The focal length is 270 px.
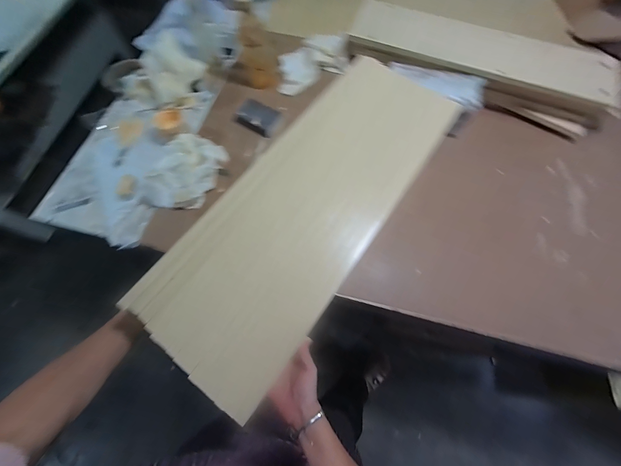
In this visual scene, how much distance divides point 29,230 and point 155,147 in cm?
128.1

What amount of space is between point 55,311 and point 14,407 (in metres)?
1.808

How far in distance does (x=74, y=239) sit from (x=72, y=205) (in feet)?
4.005

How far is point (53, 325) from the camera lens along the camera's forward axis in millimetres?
1642

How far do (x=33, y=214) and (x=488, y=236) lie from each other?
1093 mm

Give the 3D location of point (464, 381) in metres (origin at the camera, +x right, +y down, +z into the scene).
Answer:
(0.734, 0.711, 1.274)

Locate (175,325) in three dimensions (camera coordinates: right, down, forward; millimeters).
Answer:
(-185, 128, 365)

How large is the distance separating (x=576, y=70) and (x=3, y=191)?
2.049 m

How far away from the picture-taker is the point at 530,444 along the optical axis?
1406 mm

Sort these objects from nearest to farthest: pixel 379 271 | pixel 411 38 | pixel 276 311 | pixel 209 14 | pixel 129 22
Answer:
pixel 276 311 < pixel 379 271 < pixel 411 38 < pixel 209 14 < pixel 129 22

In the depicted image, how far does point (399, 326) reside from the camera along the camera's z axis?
1.207 meters

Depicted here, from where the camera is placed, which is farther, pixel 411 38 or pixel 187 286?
pixel 411 38

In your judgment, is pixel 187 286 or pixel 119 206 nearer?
pixel 187 286

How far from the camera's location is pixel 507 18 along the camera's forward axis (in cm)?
91.6

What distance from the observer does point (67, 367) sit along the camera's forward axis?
361mm

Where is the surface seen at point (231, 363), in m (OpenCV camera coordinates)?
(-0.103, 0.171, 0.347)

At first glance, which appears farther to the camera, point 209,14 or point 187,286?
point 209,14

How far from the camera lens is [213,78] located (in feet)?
2.536

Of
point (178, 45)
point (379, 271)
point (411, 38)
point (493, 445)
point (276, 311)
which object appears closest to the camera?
point (276, 311)

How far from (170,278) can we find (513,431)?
1.903 m

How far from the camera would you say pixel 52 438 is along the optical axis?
0.330 metres

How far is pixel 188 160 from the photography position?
1.995 feet

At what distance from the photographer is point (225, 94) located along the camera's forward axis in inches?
28.98
